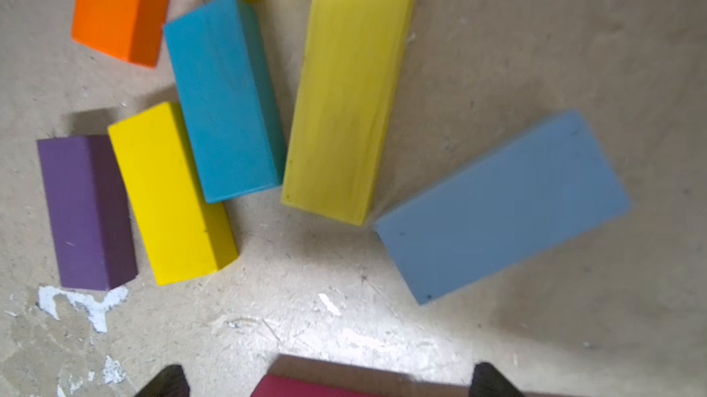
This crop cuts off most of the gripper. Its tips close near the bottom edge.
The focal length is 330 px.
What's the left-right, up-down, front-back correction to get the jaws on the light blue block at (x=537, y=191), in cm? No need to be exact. 6 cm right / 5 cm up / 2 cm forward
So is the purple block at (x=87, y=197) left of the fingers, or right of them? left
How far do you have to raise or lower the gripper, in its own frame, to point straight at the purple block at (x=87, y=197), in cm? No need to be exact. 3 cm up
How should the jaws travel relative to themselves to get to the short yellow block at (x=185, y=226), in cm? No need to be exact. 5 cm left / 2 cm up / 4 cm forward
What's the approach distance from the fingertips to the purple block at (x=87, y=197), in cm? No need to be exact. roughly 6 cm
